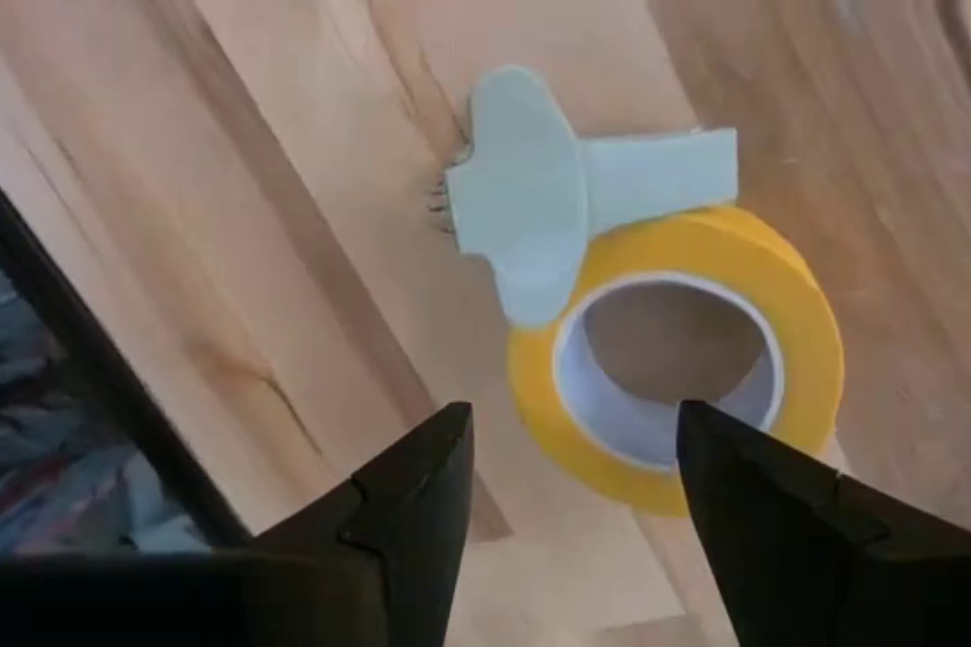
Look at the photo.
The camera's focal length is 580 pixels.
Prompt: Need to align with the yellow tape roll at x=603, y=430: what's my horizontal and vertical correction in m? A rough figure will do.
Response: right 0.01 meters / down 0.01 meters

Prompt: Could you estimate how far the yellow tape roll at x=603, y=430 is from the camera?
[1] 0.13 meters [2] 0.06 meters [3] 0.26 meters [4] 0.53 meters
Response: 1

